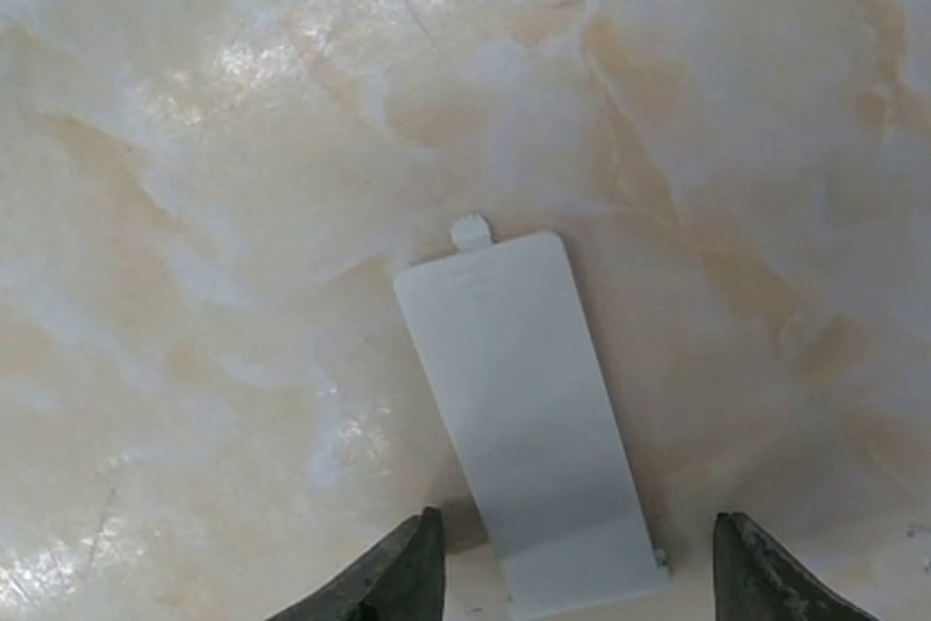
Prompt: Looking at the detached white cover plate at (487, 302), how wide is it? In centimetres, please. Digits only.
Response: 2.4

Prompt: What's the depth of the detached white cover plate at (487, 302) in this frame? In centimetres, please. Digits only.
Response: 13.3

